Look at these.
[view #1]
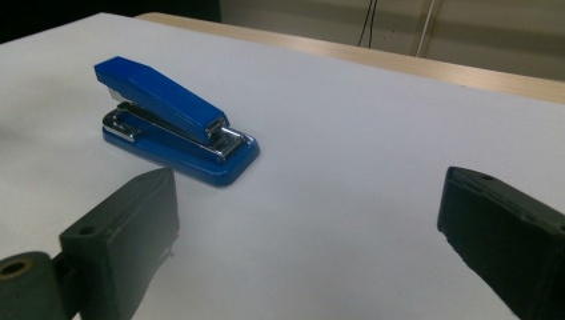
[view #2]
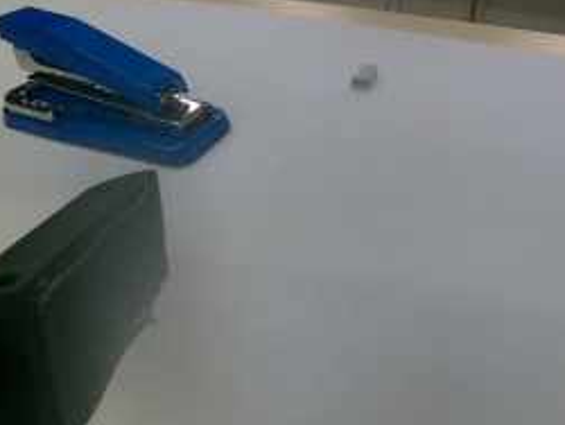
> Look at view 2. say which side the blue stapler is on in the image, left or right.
left
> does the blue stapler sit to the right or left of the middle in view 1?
left
